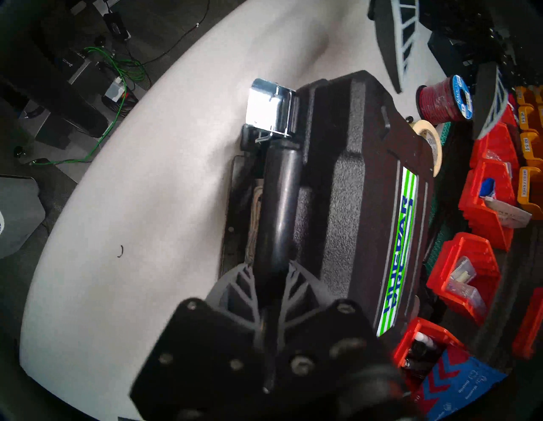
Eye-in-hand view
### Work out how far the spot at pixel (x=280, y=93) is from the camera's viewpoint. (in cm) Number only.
13.7

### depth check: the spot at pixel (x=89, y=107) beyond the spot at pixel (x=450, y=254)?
Yes

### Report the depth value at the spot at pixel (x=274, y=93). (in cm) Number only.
13.7

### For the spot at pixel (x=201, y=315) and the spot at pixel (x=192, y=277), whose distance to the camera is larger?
spot at pixel (x=192, y=277)

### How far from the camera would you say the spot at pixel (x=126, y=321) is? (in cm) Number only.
22.6

